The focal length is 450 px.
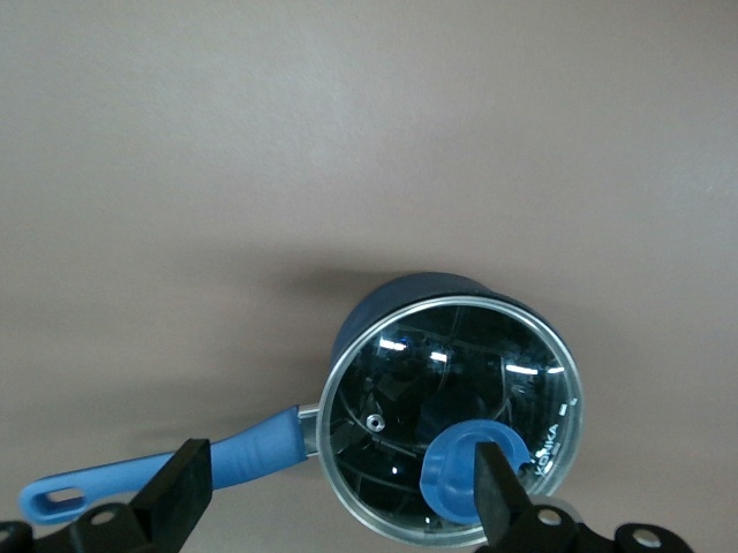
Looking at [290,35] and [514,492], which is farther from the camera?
[290,35]

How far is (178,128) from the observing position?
12.29 inches

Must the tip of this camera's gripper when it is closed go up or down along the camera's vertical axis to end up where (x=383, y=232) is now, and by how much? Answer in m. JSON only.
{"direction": "up", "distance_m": 0.100}

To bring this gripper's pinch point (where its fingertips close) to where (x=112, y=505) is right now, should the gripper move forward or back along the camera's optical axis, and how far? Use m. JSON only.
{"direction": "back", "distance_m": 0.056}

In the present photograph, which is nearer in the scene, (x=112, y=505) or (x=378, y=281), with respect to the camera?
(x=112, y=505)

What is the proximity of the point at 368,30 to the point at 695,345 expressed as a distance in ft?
1.230

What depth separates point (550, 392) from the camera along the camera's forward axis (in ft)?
0.966

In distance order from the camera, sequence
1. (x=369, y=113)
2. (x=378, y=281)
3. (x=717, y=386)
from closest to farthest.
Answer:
(x=369, y=113), (x=378, y=281), (x=717, y=386)

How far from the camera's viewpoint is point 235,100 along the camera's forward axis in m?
0.312

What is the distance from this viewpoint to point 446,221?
0.344 meters

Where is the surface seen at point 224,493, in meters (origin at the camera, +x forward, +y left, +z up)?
(0.376, 0.126, -0.180)

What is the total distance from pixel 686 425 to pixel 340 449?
0.325 meters

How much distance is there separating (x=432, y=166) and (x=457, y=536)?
0.856 feet

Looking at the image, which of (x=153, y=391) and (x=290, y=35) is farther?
(x=153, y=391)

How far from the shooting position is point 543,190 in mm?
345

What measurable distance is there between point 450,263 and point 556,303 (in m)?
0.097

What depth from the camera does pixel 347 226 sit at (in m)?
0.338

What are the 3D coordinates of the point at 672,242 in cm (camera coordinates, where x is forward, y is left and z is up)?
(36.4, -24.6, 3.2)

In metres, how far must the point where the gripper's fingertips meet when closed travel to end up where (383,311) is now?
0.116

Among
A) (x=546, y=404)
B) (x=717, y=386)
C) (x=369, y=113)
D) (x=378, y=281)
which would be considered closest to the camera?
(x=546, y=404)

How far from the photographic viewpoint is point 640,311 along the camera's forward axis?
0.375 meters

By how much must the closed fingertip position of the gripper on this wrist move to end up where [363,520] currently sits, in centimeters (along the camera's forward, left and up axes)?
(13.1, -0.5, -9.6)

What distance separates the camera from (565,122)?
0.334 metres

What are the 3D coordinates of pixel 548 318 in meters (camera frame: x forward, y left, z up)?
(0.368, -0.145, -0.031)

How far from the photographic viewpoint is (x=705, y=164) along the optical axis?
35.1 cm

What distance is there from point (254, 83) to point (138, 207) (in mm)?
122

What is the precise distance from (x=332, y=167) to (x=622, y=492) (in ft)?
1.290
